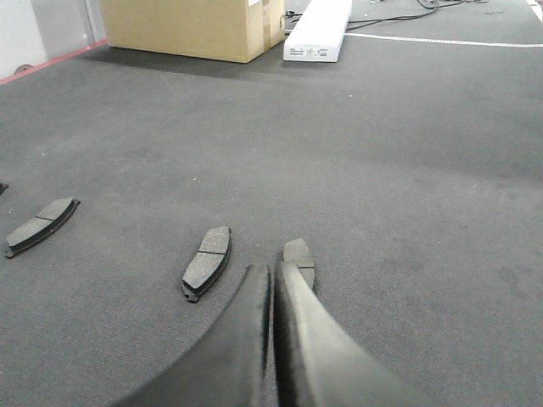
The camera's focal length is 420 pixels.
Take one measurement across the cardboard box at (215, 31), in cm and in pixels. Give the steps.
Physical size ≈ 50.5 cm
Endpoints: (106, 31), (283, 31)
Size in the image = 283 - 106 = 177 px
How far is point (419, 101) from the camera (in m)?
0.85
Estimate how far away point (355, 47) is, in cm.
117.9
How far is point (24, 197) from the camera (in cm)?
59.7
